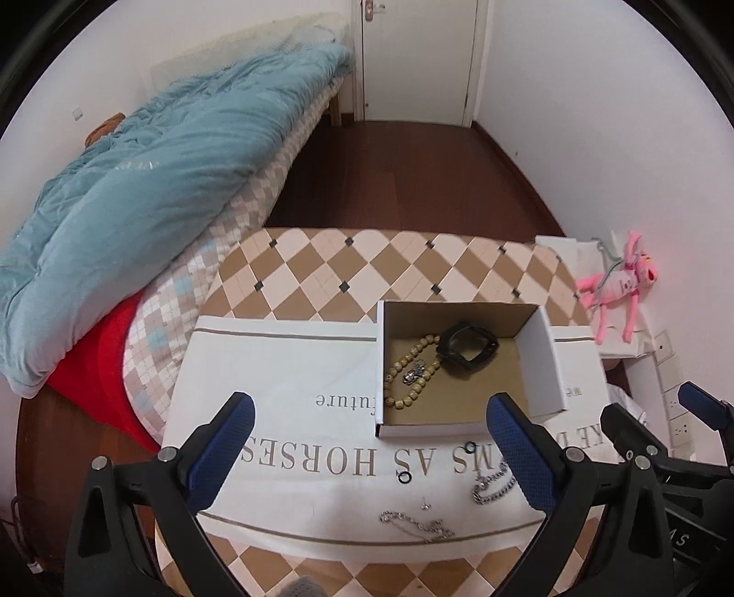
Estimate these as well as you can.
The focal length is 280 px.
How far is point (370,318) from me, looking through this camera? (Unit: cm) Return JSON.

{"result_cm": 34.1}

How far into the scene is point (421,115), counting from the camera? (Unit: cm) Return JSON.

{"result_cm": 176.9}

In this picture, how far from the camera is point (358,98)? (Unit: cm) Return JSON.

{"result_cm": 164.8}

